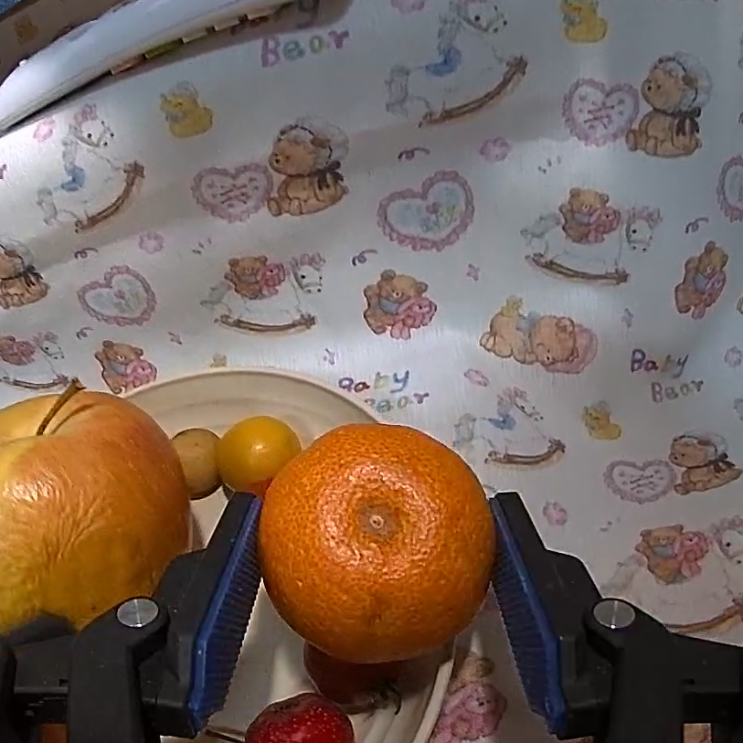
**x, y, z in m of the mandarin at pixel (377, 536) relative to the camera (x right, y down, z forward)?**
(0.000, 0.032, 0.098)

